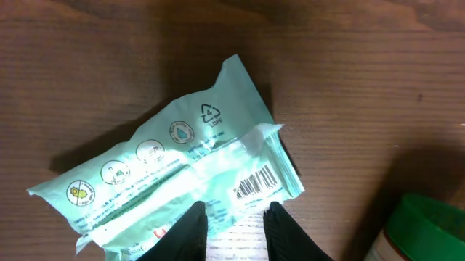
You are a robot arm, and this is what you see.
Compared with the fingertips, the green packet near column 167, row 156 sits off to the side by 3.2 cm left.
The fingertips would come level with the green packet near column 167, row 156 after a forward move of 2.7 cm.
